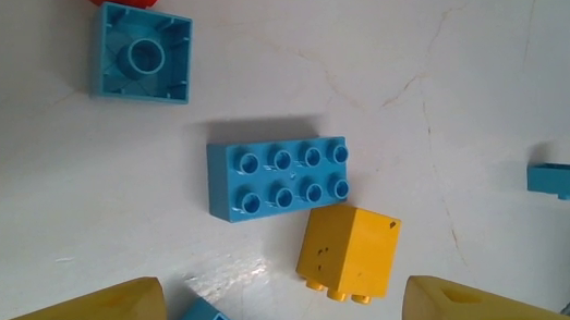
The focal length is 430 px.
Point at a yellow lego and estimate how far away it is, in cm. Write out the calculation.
Location: (349, 254)
Endpoints: (336, 300), (358, 208)
Size in pixels = √((358 − 336)² + (300 − 208)²) = 95 px
True size ≈ 4.3 cm
Distance from the camera = focal length × true size ÷ size in pixels = 430 × 4.3 ÷ 95 = 19.5 cm
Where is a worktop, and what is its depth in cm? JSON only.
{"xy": [472, 42], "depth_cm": 29.3}
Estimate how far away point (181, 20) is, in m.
0.15
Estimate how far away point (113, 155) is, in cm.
16.5
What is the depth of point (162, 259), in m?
0.18
